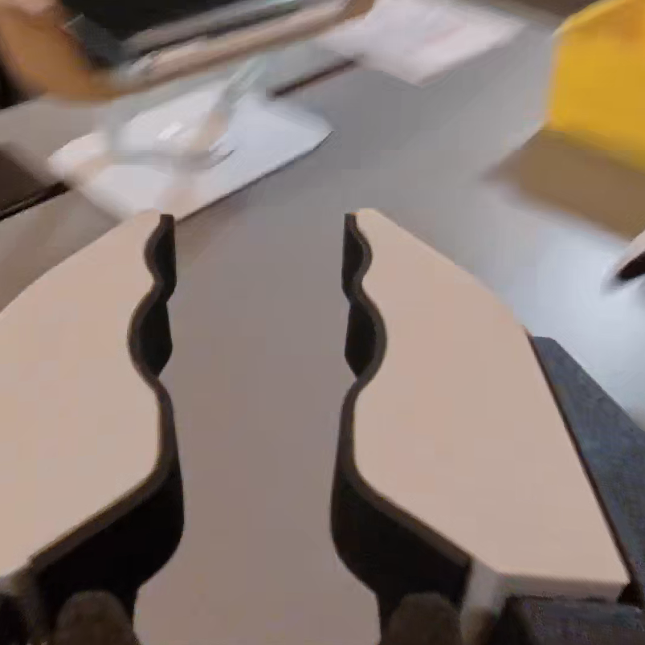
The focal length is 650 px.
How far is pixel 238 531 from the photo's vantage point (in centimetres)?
34.1

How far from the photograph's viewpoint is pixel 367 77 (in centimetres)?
73.1

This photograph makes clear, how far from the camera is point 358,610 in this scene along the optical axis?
0.321 meters

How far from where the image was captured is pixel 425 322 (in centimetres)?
9.7

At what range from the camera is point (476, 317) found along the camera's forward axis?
0.099 m

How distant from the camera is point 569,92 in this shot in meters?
0.624

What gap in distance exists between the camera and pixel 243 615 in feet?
1.031
